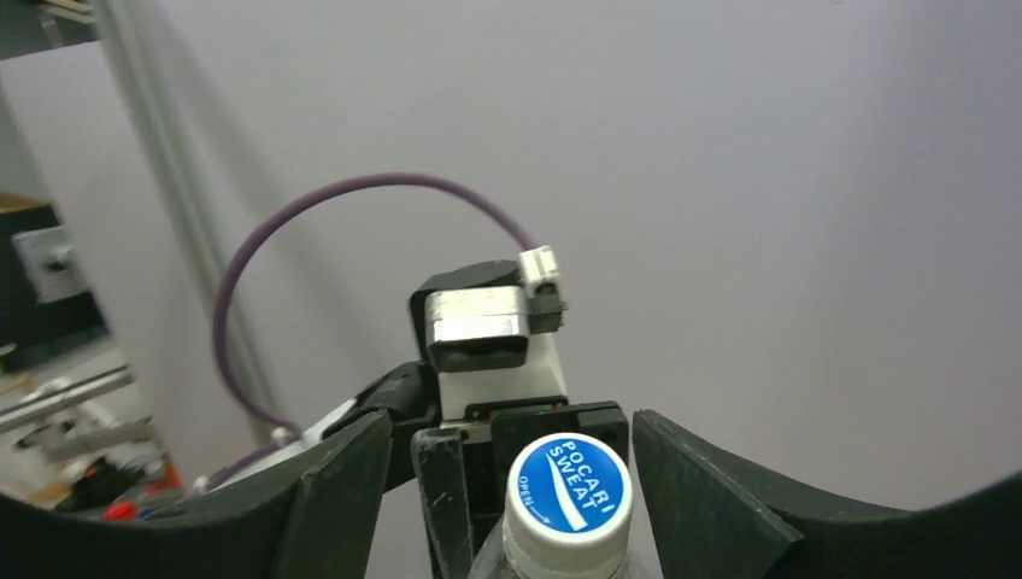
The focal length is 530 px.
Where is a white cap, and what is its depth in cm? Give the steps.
Pixel: (569, 481)
Edge pixels: (505, 506), (632, 506)
Size in pixels = 632 − 505 = 127 px
Actual size ≈ 2.9 cm
Depth = focal length × actual size ÷ size in pixels = 530 × 2.9 ÷ 127 = 12.1 cm
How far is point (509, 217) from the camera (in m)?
0.618
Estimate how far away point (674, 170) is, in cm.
59.3
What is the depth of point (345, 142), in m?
0.606
